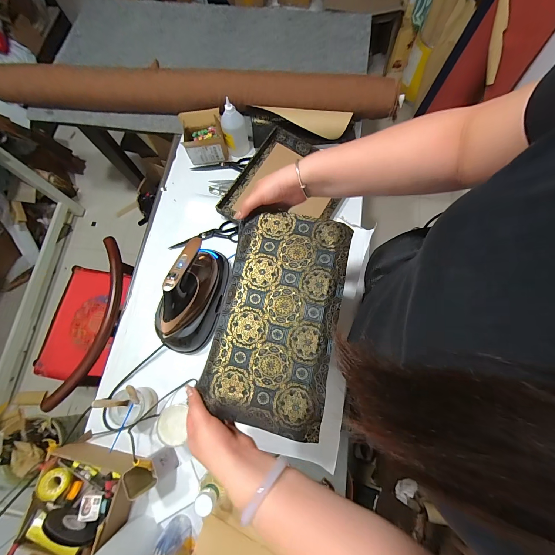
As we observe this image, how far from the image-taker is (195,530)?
0.657 m

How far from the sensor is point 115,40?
3.830 feet

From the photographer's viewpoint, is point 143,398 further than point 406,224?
No

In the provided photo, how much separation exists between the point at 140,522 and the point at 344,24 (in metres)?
1.815

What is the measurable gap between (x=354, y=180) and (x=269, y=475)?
1.389 ft

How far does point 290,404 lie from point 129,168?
152.3 cm

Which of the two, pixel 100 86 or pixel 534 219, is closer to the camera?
pixel 534 219

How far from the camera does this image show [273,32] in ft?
3.549

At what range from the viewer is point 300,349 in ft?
1.380

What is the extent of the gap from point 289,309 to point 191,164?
74.4 centimetres

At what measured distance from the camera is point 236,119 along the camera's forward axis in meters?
0.840

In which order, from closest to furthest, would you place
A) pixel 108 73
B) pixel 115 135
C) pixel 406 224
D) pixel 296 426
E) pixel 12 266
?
1. pixel 296 426
2. pixel 406 224
3. pixel 108 73
4. pixel 115 135
5. pixel 12 266

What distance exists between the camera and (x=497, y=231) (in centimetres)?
19.4

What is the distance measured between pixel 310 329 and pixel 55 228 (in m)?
1.940

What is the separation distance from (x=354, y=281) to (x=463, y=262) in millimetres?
608

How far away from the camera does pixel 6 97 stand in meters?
1.020

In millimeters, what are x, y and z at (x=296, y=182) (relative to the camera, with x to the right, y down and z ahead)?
(31, -156, 445)

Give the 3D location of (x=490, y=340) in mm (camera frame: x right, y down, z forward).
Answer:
(140, 41, 178)

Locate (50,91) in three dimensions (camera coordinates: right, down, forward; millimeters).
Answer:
(-847, -695, 1011)

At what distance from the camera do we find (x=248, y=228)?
1.633 ft

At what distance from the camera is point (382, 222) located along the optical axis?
793 millimetres

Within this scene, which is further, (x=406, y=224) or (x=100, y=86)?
(x=100, y=86)

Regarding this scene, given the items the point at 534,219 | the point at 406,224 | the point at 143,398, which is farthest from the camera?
the point at 406,224
